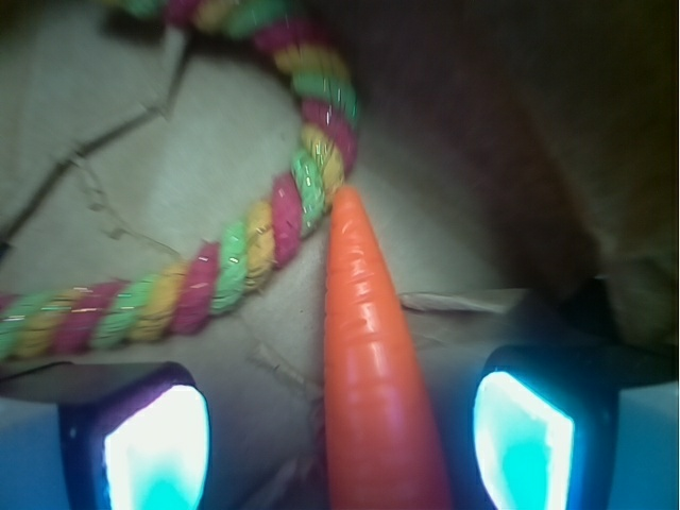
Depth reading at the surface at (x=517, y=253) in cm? approximately 10.8 cm
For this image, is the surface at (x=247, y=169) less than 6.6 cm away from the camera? no
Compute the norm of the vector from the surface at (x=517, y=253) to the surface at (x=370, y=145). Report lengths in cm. approximately 5.8 cm
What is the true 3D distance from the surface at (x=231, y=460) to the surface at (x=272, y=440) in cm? approximately 1.3 cm
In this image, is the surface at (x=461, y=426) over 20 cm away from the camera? no
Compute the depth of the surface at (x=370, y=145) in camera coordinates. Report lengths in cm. approximately 11.1 cm
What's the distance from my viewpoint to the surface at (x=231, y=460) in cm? approximately 9.6 cm
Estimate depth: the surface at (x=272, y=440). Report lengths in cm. approximately 9.8 cm
